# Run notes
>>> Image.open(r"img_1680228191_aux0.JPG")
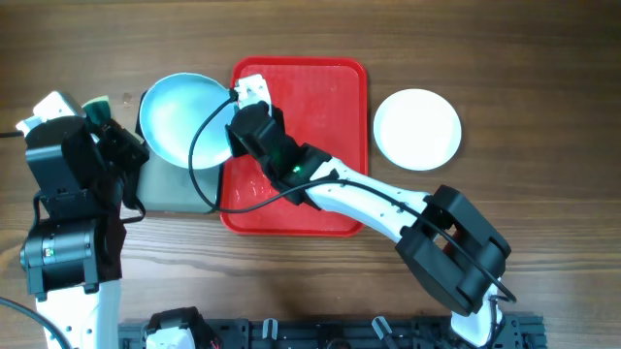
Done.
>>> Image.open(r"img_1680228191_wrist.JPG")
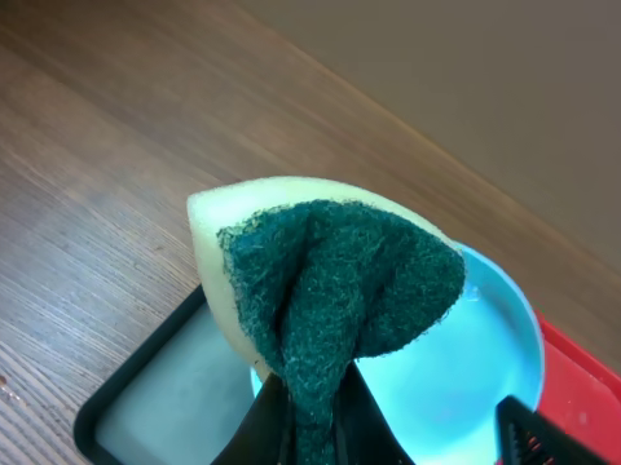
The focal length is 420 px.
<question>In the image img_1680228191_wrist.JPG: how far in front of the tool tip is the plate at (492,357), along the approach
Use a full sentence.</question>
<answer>The remaining forward travel before the fingers are even with the plate at (492,357) is 0.141 meters.</answer>
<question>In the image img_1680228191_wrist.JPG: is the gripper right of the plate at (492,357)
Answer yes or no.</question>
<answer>No.</answer>
